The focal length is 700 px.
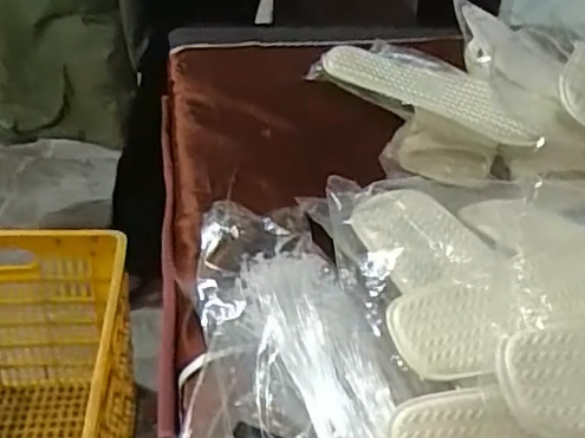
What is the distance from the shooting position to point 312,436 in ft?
1.575

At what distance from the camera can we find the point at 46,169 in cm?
251.7

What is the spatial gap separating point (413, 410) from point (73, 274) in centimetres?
114.9

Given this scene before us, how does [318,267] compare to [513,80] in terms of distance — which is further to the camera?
[513,80]

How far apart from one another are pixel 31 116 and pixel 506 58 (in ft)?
4.440

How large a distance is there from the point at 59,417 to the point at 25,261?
13.63 inches

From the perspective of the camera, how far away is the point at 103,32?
1.582 m

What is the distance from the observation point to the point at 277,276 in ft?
1.976

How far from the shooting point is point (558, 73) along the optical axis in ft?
2.623

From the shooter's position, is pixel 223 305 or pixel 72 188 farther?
pixel 72 188

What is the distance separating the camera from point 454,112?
2.597 ft

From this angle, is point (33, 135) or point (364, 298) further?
point (33, 135)

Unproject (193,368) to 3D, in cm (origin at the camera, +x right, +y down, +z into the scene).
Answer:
(-7.9, 12.1, 57.3)

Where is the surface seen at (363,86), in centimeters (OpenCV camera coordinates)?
(8.2, -15.2, 79.3)

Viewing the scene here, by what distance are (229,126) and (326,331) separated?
449 mm

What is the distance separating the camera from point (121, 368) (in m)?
1.340

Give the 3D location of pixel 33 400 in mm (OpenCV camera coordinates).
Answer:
(-571, 402, 1594)

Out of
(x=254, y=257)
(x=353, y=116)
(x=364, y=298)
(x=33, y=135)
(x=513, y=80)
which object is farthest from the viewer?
(x=33, y=135)

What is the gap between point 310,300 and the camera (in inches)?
22.94

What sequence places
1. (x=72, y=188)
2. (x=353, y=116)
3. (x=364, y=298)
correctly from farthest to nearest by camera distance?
(x=72, y=188) → (x=353, y=116) → (x=364, y=298)

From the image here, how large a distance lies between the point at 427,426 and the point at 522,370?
0.067 metres

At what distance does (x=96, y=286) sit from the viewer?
4.813 ft

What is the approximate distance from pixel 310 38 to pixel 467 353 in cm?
88.7
